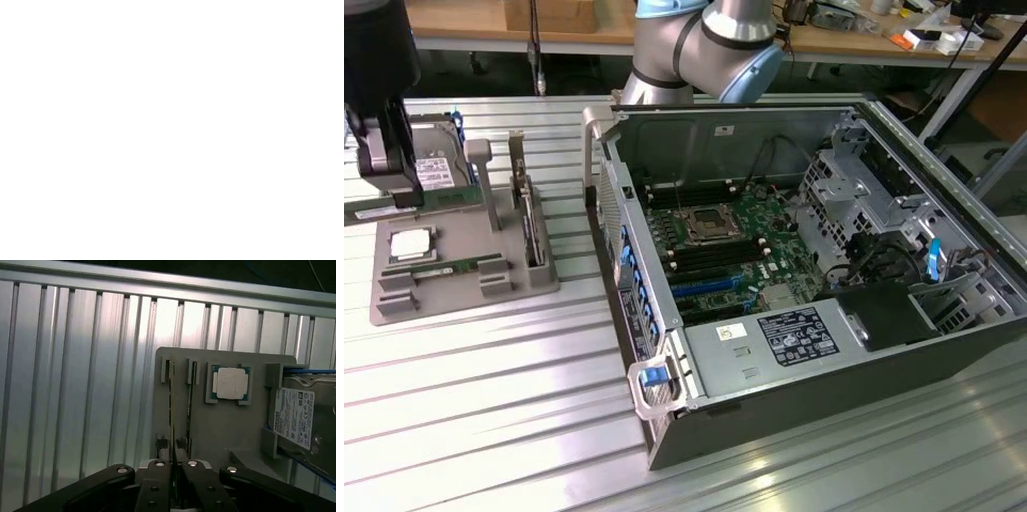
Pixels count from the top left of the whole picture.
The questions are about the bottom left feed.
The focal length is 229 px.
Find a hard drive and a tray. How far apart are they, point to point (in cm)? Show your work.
Hard drive: pixel (300, 419), depth ≈ 25.1 cm
Tray: pixel (231, 431), depth ≈ 32.5 cm
Difference across the image ≈ 6.3 cm
Depth difference = 32.5 - 25.1 = 7.4 cm
Distance = √(difference across the image² + depth difference²) = √(6.3² + 7.4²) = 9.7 cm
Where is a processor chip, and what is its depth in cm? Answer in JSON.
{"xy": [231, 384], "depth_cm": 31.2}
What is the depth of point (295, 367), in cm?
28.7
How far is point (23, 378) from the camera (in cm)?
32.4
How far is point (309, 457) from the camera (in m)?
0.233
